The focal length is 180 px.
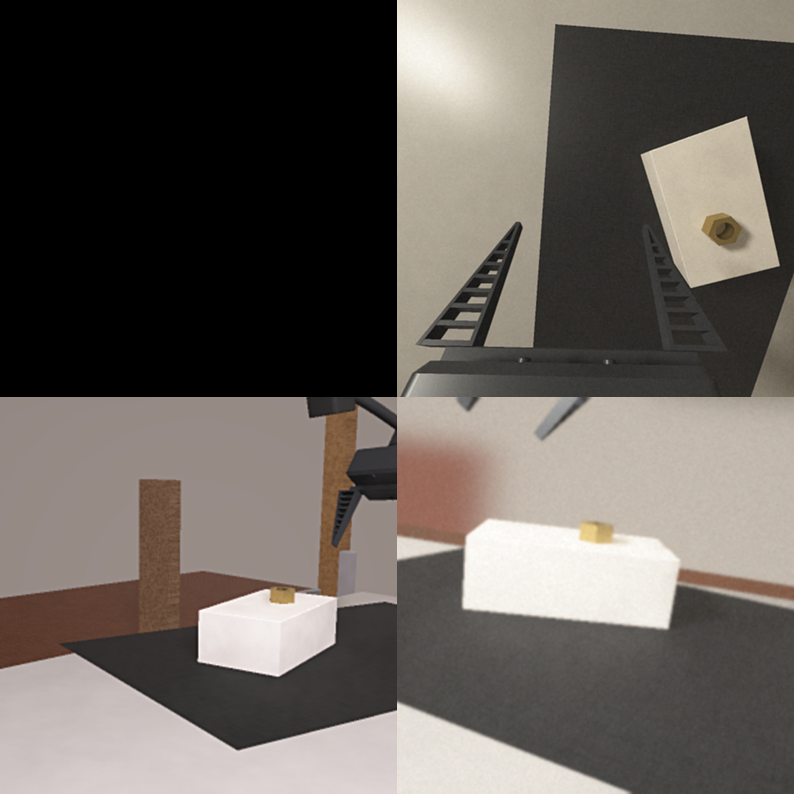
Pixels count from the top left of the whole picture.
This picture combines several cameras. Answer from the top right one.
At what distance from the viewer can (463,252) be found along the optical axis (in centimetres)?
33.6

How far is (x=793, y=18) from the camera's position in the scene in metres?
0.238

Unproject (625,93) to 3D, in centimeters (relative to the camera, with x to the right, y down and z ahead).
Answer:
(4.4, -15.4, 26.9)

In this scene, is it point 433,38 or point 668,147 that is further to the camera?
point 433,38

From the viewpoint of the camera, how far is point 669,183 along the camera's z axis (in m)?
0.221

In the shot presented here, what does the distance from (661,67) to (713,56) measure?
0.070 meters

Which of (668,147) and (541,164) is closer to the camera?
(668,147)

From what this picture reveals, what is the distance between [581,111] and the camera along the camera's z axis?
278mm

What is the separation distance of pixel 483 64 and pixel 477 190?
0.196 metres

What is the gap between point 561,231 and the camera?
0.314 metres

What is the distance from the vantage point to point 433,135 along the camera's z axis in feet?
0.994

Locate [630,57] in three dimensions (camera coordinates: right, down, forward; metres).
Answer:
(0.050, -0.200, 0.260)

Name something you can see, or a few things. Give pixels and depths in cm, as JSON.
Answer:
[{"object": "box", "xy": [707, 190], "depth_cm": 21.9}, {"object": "nut", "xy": [727, 232], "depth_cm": 21.8}]

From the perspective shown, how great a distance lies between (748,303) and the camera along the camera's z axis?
0.309 metres

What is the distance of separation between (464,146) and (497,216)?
12.7 centimetres

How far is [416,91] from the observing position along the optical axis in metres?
0.293

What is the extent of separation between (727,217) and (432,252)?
1.568ft
